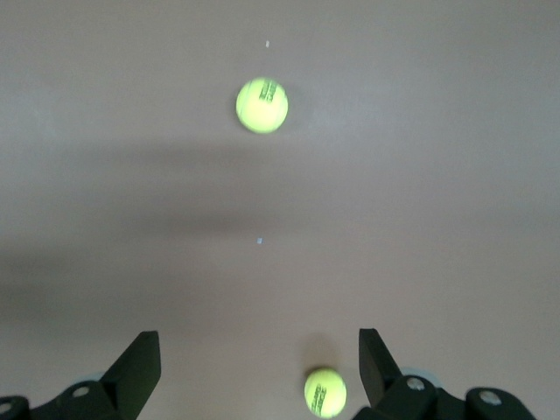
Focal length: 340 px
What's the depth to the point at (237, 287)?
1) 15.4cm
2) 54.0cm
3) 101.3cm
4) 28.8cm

2) 54.0cm

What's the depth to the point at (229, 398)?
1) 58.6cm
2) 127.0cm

1) 58.6cm

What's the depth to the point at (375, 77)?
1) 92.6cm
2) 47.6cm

2) 47.6cm

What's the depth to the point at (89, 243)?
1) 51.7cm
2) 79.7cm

1) 51.7cm

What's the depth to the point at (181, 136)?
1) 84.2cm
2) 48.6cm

2) 48.6cm

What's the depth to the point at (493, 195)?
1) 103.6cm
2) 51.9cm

2) 51.9cm

